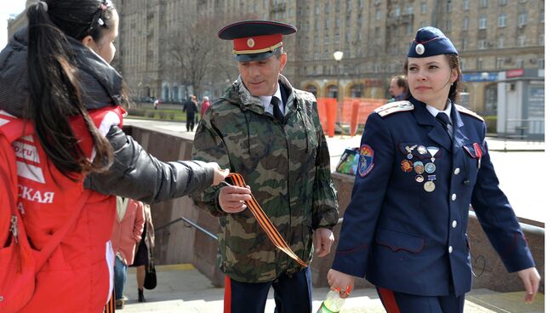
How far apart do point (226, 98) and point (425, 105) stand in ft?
3.40

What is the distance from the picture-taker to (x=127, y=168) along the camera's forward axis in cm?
216

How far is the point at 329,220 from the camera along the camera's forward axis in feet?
11.4

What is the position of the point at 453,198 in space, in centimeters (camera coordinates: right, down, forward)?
(84, 20, 298)

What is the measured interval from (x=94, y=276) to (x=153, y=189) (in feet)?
1.19

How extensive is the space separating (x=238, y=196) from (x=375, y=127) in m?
0.75

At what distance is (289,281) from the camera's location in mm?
3387

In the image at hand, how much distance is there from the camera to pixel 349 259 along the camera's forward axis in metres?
2.94

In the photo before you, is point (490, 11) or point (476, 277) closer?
point (476, 277)

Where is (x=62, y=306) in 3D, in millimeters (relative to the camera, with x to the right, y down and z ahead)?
(-722, 506, 2119)

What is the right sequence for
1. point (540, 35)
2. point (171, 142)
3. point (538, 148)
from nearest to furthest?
point (171, 142)
point (538, 148)
point (540, 35)

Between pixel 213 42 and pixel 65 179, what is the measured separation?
210 feet

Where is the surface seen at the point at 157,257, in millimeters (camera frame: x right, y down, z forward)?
(-2951, 2507, 15625)

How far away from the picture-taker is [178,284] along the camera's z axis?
11102 mm

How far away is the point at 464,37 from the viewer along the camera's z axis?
70.4 m

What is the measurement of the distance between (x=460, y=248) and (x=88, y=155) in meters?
1.84

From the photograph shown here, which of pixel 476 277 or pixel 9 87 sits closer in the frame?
pixel 9 87

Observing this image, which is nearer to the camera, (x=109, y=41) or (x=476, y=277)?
(x=109, y=41)

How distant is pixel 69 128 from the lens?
2.00 m

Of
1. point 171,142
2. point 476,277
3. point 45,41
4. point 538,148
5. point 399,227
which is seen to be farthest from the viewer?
point 538,148

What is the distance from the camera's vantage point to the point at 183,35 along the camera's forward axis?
219ft

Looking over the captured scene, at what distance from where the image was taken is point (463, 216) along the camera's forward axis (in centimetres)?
307

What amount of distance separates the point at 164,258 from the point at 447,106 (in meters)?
12.6
